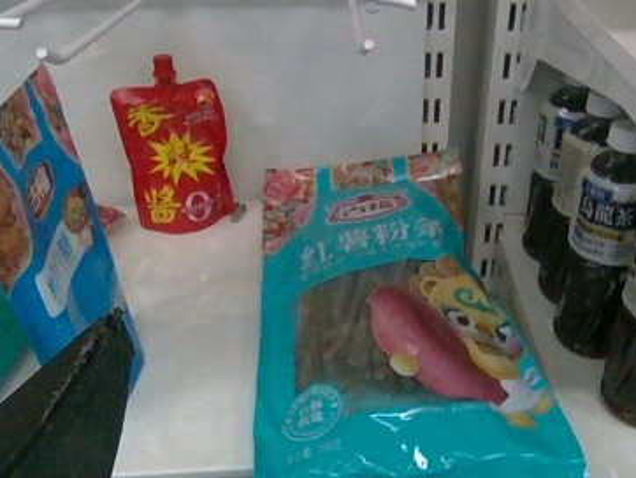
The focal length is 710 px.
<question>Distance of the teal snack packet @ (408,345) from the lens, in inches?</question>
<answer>It's 19.2 inches away.</answer>
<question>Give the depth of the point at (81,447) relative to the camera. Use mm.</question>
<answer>Depth: 87 millimetres.</answer>
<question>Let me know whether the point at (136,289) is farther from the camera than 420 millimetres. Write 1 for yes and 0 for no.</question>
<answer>1</answer>
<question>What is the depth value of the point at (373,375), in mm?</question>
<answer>475 millimetres.</answer>
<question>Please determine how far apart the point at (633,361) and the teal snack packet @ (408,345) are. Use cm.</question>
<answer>They're about 17.6 centimetres apart.</answer>
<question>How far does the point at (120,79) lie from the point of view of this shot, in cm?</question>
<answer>I'd say 66.9 centimetres.</answer>
